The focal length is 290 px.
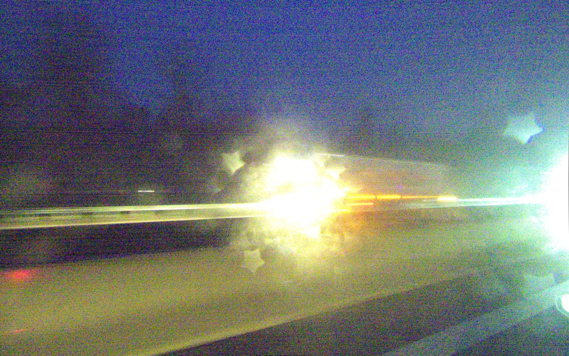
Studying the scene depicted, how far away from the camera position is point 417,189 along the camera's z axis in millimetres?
24707

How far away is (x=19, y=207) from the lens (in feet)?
52.8

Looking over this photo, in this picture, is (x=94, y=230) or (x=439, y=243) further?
(x=439, y=243)

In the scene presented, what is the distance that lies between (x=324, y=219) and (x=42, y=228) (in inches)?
154

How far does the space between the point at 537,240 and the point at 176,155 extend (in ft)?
111

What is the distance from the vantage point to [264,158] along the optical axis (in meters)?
30.4

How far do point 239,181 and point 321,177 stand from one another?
14.3 metres

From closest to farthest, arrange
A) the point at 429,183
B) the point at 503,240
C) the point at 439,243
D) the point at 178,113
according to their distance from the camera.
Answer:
the point at 439,243, the point at 503,240, the point at 429,183, the point at 178,113

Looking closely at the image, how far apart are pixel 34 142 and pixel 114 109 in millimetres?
6691

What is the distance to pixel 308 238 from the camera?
11.7 ft

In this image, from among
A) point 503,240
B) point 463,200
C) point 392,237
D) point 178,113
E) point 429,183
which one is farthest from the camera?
point 178,113

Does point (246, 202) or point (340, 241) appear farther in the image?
point (246, 202)

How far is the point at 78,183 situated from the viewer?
88.0 ft

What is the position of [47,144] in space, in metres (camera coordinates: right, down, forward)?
(-18.99, -2.70, 23.15)

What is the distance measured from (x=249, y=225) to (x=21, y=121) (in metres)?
25.5

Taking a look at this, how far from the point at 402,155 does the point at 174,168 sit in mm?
25430

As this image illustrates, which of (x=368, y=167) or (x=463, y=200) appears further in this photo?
(x=368, y=167)

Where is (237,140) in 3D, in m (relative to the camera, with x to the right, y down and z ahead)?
(-4.80, -3.76, 28.54)

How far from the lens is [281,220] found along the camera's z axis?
495 centimetres

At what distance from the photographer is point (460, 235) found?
5331 millimetres

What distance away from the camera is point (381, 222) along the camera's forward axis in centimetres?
518

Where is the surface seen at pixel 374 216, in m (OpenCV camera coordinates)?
(1.76, 0.70, 5.86)

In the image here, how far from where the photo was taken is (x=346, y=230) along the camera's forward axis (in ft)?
13.1
